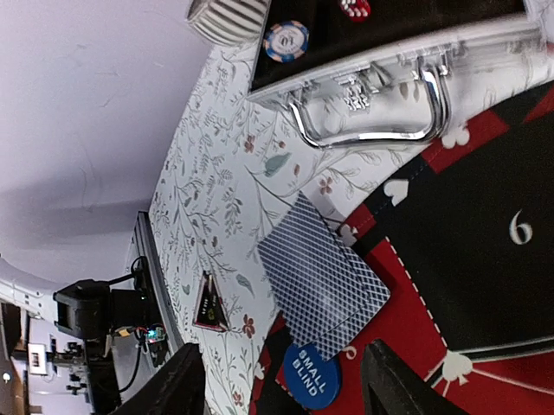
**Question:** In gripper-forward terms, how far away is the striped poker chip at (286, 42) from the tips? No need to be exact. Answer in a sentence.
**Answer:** For the fingertips to be even with the striped poker chip at (286, 42), the arm must advance 18 centimeters.

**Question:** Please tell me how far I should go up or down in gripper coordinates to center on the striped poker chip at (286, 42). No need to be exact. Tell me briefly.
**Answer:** Move 11 centimeters up.

